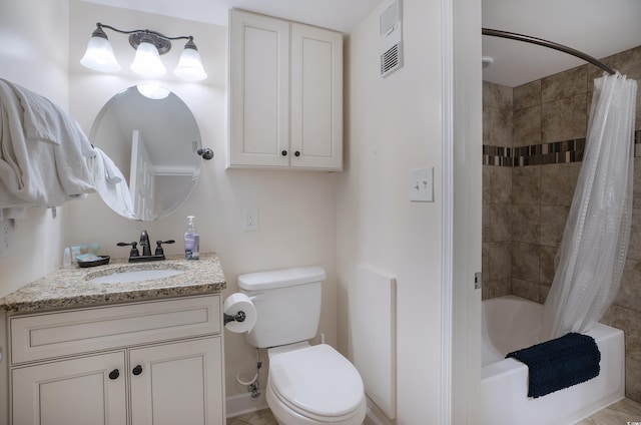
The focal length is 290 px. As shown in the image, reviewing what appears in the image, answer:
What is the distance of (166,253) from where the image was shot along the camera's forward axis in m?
1.58

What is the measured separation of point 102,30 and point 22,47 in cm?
41

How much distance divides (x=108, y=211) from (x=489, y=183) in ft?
8.72

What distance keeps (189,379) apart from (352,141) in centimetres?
142

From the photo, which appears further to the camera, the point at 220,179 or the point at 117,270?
the point at 220,179

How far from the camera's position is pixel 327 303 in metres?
1.95

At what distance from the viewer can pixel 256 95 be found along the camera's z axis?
1538 mm

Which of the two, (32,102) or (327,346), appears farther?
(327,346)

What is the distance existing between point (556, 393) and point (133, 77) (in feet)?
9.14

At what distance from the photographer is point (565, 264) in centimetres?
175

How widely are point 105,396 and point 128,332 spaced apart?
0.23m

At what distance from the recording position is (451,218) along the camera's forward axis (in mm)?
1048

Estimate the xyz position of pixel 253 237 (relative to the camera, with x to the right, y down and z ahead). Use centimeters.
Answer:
(-40, 15, 175)

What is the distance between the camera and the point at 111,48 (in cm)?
142

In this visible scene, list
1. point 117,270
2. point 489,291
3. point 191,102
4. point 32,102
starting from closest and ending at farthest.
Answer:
point 32,102, point 117,270, point 191,102, point 489,291

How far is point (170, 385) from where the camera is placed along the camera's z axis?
109 centimetres

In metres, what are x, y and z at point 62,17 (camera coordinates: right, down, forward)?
(-1.21, -0.92, 1.36)

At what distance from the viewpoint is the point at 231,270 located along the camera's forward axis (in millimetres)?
1705

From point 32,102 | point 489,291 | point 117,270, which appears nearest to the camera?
point 32,102

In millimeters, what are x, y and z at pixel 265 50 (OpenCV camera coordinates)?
(-291, -862, 1541)

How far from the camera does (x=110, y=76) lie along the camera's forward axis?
148cm

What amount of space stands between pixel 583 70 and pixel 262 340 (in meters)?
2.79

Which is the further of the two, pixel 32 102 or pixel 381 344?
pixel 381 344
